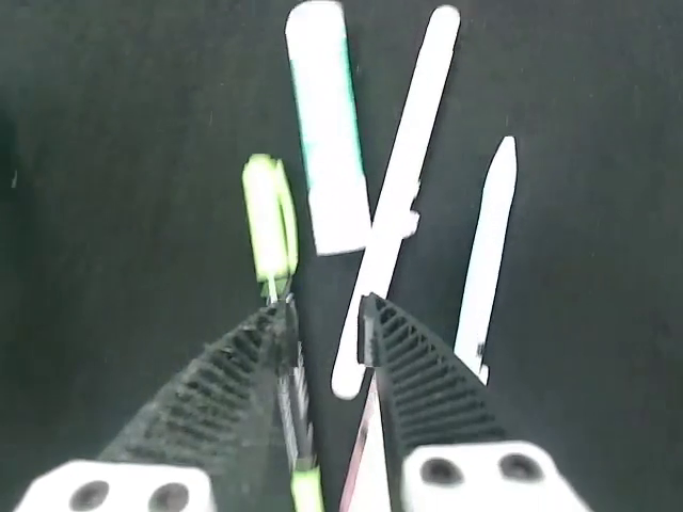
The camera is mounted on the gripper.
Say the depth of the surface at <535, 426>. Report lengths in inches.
Around 7.7in

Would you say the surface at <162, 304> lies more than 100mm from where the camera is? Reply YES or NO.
YES

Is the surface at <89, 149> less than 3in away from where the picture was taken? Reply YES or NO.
NO

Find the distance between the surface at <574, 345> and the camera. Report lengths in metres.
Around 0.197m

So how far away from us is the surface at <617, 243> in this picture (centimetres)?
Around 19.6cm

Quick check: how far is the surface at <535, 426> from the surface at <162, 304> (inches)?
Around 6.2in

